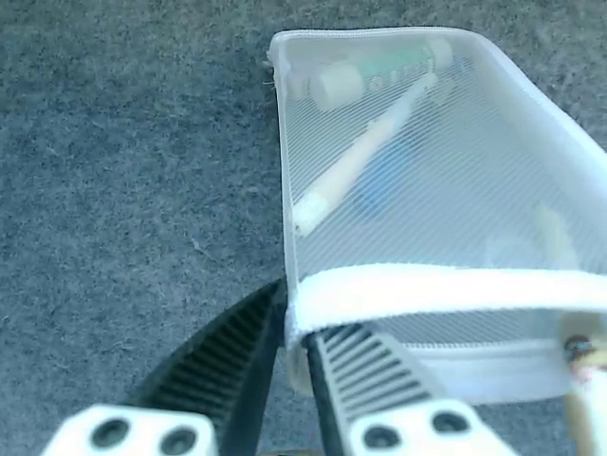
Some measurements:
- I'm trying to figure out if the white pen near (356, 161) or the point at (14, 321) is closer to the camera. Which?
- The white pen near (356, 161).
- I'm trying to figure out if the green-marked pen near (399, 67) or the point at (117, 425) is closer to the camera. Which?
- The point at (117, 425).
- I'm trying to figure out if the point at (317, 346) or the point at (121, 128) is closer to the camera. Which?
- The point at (317, 346).
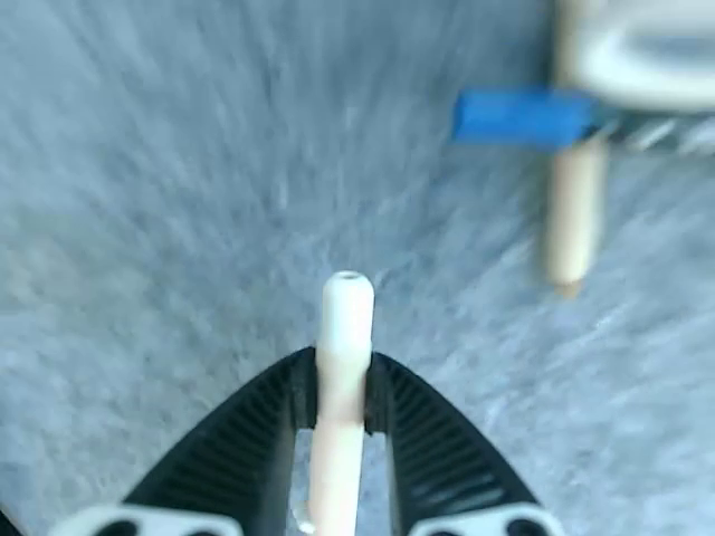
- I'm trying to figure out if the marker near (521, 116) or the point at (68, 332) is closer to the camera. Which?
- The marker near (521, 116).
